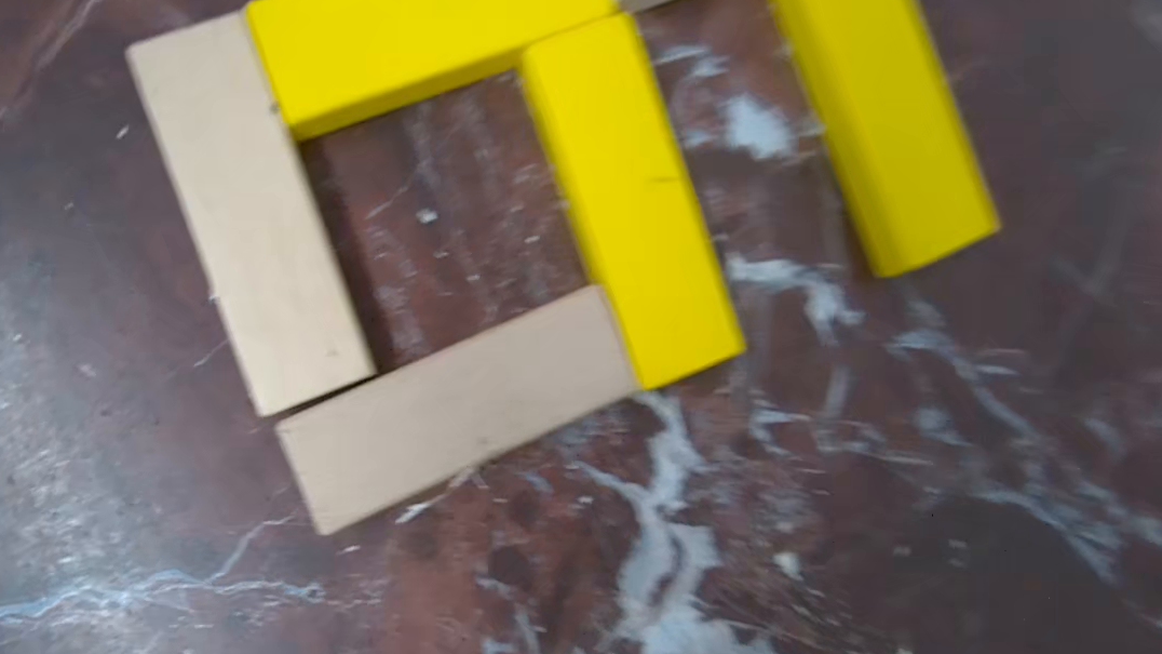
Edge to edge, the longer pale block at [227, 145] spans 3.0 centimeters.
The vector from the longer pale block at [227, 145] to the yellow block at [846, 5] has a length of 17.1 centimeters.
